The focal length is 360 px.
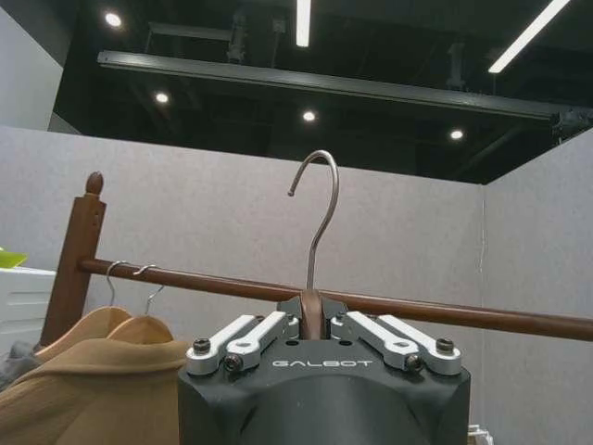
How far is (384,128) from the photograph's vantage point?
4251mm

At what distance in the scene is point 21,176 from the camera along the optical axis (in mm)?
2144

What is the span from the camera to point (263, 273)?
2.098 metres

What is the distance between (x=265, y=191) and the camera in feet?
7.162

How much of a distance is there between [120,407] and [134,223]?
71.71 inches

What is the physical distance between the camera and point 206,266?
209.6cm

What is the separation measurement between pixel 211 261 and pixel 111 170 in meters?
0.820

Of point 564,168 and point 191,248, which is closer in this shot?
point 564,168

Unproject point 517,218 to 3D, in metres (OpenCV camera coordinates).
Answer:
(0.817, -0.023, 1.313)

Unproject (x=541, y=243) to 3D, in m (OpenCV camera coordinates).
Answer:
(0.851, 0.064, 1.233)

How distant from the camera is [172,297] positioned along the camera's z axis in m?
2.051

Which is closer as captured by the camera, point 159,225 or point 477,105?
point 159,225

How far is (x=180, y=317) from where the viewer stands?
6.734 feet

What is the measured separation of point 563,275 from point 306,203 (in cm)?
133.2

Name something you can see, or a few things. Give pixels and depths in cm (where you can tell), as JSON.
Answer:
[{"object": "hook", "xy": [329, 217]}, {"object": "bar", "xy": [399, 306], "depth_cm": 44.9}]

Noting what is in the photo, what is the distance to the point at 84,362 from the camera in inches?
17.09

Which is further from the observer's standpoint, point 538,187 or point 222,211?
point 222,211

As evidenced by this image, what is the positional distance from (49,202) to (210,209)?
0.950 metres
